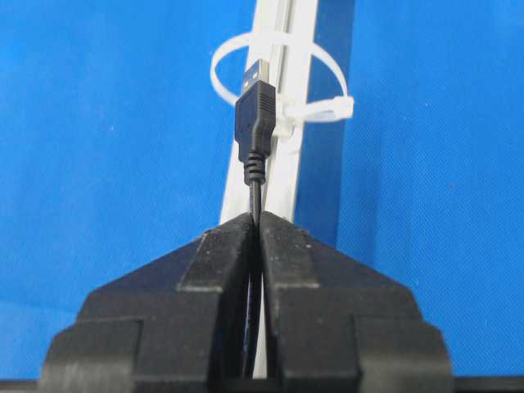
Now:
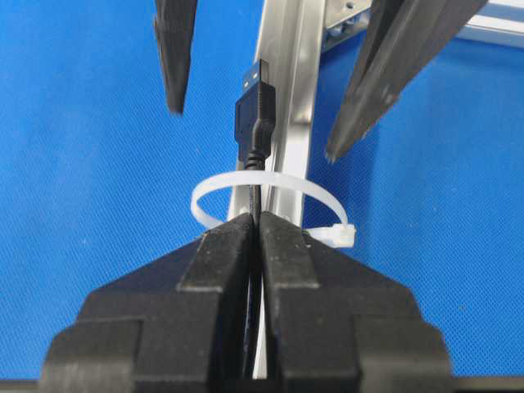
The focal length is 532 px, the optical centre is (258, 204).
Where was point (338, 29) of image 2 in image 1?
out of view
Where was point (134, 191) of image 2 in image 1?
[156, 88]
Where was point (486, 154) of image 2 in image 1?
[474, 59]
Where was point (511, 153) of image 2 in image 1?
[496, 58]
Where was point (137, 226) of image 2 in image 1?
[159, 117]
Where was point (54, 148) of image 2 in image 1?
[83, 52]
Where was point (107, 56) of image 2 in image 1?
out of view
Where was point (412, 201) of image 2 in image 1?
[405, 98]
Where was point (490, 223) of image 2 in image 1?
[475, 117]
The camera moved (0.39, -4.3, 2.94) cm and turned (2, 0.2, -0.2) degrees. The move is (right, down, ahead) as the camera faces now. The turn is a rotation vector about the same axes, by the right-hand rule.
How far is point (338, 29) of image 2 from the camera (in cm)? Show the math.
In image 1: out of view, so can't triangulate
Estimated depth ~ 25.4 cm
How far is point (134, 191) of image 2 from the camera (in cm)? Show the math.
In image 1: (156, 88)
Lens distortion: small
Corrected for the turn = (156, 88) rotated by (-2, -0.2, 0.2) degrees = (155, 107)
Parallax in y = 107 - 191 = -84 px
Pixels from centre = 107 - 204 = -97 px
Depth = (focal length * move down - pixels from centre * move ahead) / parallax = (532 * (-4.3) - (-97) * 2.94) / (-84) = (-2287.6 - (-285.18)) / (-84) = -2002.42 / (-84) = 23.8 cm
